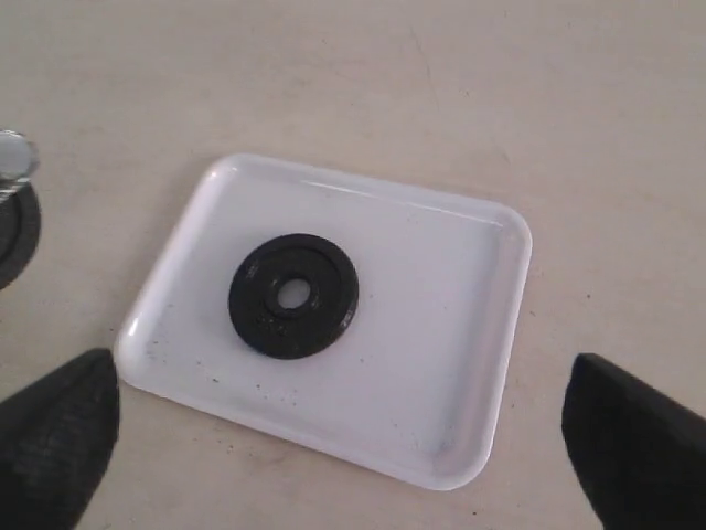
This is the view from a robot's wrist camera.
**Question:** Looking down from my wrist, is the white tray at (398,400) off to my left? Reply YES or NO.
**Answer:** NO

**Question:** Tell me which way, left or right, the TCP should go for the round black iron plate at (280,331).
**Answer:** Left!

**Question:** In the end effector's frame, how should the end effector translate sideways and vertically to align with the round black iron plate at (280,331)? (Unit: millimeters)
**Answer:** You'd move 44 millimeters left and 113 millimeters down.

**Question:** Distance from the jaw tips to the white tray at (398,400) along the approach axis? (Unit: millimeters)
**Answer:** It's 185 millimeters.

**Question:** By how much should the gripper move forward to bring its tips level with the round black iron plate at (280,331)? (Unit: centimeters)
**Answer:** 22.0 centimeters or so.

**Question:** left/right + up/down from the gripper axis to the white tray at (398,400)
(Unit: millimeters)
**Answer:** The gripper should go 33 millimeters right and 143 millimeters down.

